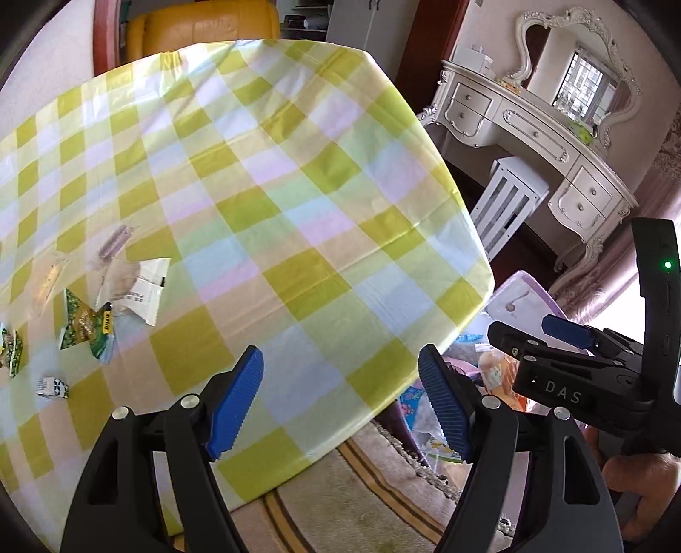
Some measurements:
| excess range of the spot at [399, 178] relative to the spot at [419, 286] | 3.7 centimeters |
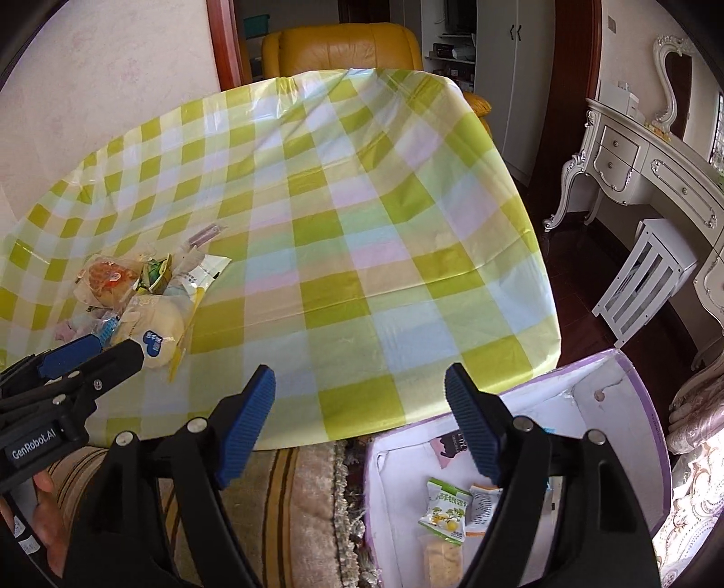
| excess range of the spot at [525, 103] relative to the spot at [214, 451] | 116.3 centimeters |
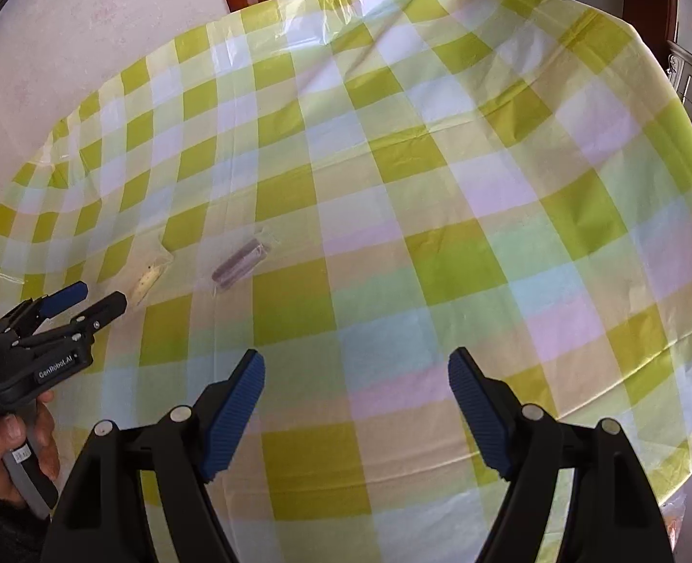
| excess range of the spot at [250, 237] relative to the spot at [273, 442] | 8.4 centimeters |
